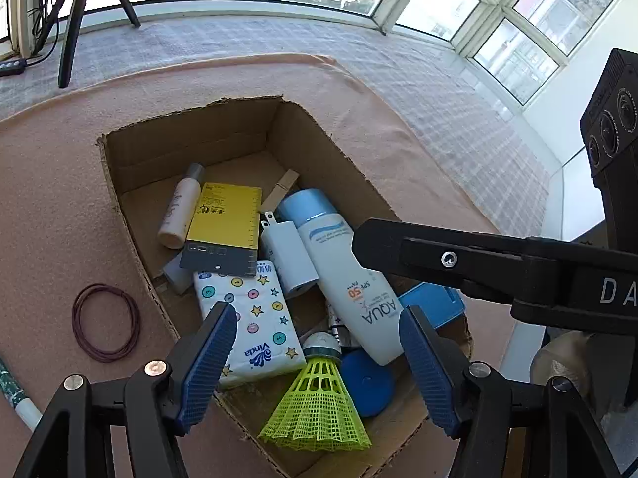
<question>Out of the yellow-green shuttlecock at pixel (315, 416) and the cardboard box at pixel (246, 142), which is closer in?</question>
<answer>yellow-green shuttlecock</answer>
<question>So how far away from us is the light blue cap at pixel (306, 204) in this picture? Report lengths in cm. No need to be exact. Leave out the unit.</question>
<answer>23</answer>
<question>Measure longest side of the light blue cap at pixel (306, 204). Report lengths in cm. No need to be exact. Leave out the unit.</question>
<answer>4</answer>
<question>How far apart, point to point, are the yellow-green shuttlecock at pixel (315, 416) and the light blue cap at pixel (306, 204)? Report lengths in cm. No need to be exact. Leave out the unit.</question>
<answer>15</answer>
